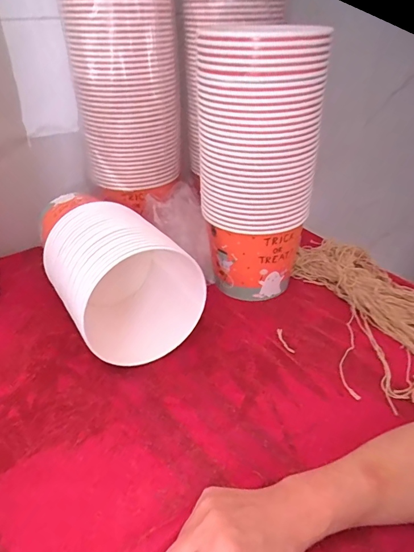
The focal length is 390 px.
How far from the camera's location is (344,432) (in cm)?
42.6

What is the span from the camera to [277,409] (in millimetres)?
451

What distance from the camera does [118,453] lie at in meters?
0.408

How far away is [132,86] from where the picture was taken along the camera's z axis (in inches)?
23.44

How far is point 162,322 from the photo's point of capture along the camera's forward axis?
53.8 centimetres

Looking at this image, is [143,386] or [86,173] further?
[86,173]

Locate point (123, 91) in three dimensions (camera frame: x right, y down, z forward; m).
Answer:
(-0.130, -0.285, 0.596)

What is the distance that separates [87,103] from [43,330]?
366 millimetres

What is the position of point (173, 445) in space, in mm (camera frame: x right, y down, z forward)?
(-36, 183, 417)

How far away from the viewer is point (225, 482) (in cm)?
38.0

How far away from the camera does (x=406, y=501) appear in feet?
1.055

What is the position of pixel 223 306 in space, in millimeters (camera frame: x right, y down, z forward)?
(26, 48, 608)

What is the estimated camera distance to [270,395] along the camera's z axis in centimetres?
46.8

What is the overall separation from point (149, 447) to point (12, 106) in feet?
2.066

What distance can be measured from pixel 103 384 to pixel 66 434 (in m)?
0.071

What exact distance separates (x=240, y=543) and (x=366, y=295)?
0.406m

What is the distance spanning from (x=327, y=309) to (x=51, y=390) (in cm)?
40.9

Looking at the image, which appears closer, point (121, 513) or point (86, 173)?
point (121, 513)

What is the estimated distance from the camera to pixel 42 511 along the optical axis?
0.359m

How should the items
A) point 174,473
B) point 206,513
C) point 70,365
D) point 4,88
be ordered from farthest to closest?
1. point 4,88
2. point 70,365
3. point 174,473
4. point 206,513

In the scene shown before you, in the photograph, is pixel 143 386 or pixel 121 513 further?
pixel 143 386

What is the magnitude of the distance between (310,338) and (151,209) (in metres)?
0.317

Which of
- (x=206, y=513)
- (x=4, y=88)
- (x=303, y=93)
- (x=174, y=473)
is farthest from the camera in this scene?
(x=4, y=88)
